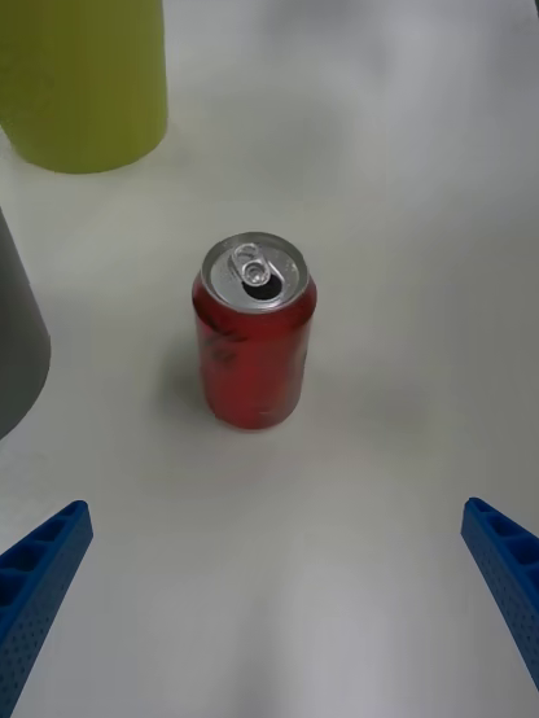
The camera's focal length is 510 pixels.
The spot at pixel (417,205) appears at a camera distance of 49 centimetres.
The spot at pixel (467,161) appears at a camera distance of 53 centimetres.
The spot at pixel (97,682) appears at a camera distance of 26 centimetres.
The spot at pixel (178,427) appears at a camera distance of 35 centimetres.
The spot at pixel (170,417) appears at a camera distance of 35 centimetres.
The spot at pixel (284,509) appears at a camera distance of 32 centimetres.
